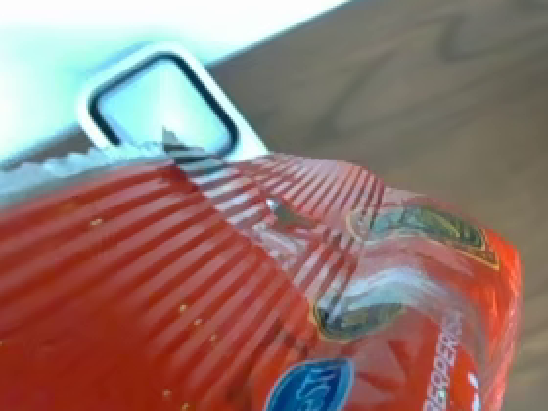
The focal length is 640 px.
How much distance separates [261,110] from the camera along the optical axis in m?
0.536

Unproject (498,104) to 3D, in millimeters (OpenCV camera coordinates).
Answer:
(187, -85, 513)

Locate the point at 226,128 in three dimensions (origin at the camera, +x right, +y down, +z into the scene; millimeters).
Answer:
(-30, -51, 438)

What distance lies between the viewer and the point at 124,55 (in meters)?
0.489

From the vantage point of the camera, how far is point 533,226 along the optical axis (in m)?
0.462

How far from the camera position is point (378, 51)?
55.0cm

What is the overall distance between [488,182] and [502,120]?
61mm

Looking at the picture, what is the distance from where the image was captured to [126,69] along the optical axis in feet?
1.494

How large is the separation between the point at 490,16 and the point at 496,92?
83 millimetres

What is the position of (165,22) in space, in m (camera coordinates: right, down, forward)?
(-0.076, -0.132, 0.484)

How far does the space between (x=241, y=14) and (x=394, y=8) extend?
14.4 cm

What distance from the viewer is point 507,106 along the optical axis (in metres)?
0.511

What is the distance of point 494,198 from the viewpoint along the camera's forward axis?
1.563 ft

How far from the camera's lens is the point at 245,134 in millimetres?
439

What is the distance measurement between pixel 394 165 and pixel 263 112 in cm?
11.8

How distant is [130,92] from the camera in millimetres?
444

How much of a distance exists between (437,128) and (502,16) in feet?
0.442
